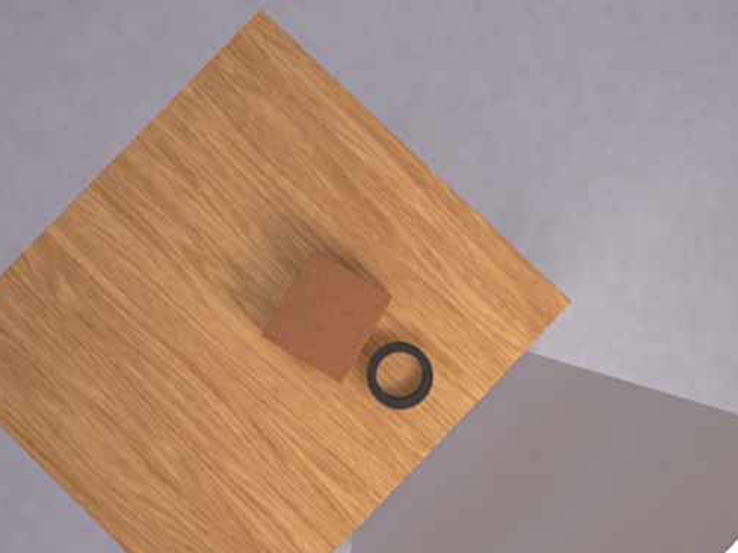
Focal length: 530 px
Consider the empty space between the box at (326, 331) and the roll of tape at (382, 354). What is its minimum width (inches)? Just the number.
0.9

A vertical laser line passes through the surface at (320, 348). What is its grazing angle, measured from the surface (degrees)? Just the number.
90

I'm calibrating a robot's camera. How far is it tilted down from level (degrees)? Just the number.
87

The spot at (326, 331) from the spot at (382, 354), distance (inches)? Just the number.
4.0

